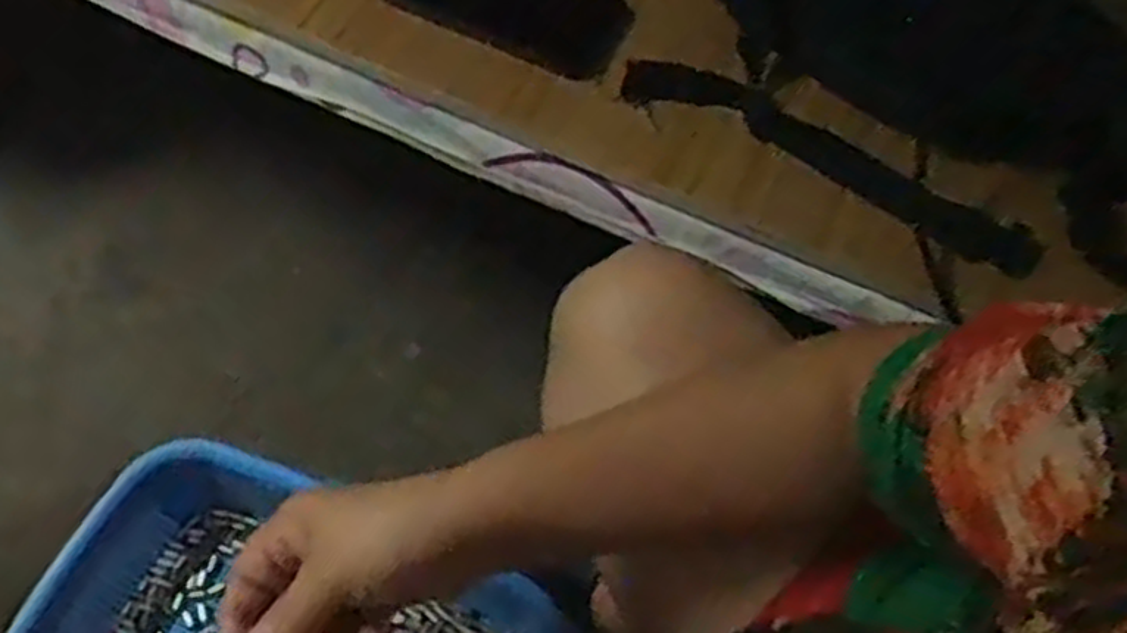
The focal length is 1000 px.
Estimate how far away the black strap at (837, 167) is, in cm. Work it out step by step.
Endpoints: (627, 63), (1040, 259)
Real size ≈ 29.0 cm
Apparent size = √((1040 − 627)² + (259 − 63)²) = 457 px
Distance = focal length × real size ÷ apparent size = 1000 × 29.0 ÷ 457 = 63.5 cm
